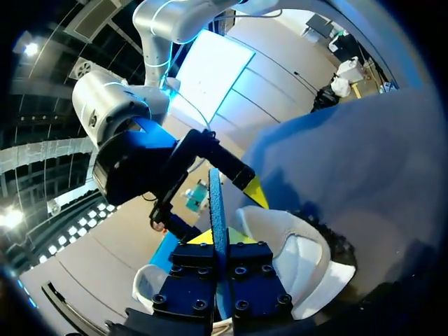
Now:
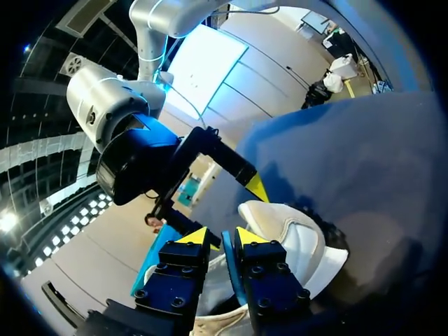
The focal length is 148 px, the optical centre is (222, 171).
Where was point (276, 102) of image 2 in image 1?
[284, 108]
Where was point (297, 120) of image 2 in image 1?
[303, 123]
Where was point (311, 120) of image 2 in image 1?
[317, 123]
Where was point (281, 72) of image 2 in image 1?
[288, 78]
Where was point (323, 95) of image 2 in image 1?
[331, 100]
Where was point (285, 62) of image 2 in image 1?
[293, 67]
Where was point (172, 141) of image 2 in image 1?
[170, 144]
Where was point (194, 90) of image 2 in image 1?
[202, 96]
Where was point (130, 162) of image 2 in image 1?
[122, 161]
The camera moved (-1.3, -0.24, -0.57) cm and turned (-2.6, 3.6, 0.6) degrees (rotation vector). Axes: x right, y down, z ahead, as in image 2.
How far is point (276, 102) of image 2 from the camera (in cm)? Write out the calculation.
In image 1: (284, 108)
Lens distortion: too large to triangulate
Depth by eye ≈ 191.4 cm
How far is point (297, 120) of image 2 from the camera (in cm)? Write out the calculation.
In image 1: (303, 123)
Lens distortion: too large to triangulate
Depth by eye ≈ 38.3 cm
